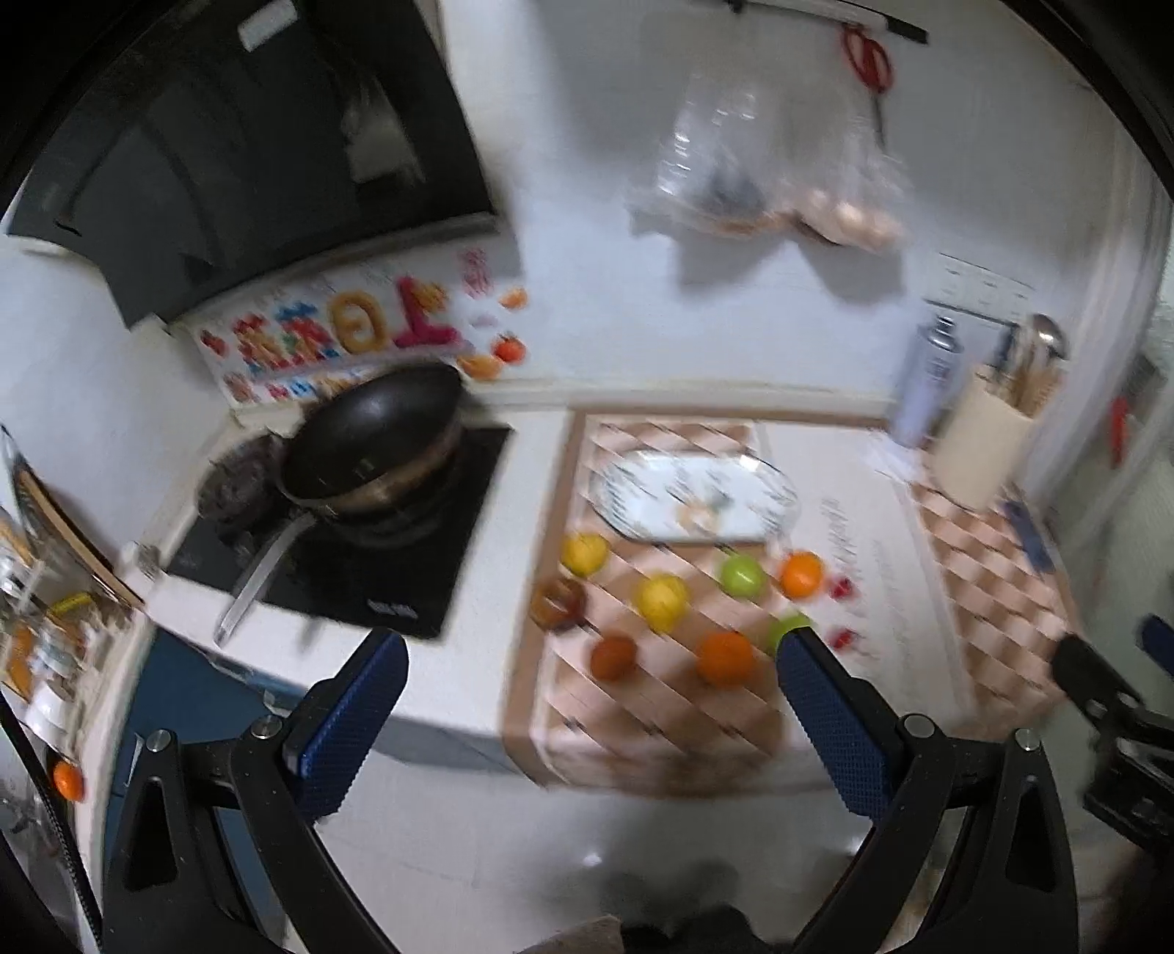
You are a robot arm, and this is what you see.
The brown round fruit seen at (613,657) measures 0.05 m across.
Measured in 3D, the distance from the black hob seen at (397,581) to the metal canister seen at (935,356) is 0.88 m.
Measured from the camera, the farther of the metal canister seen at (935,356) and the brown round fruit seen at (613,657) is the metal canister.
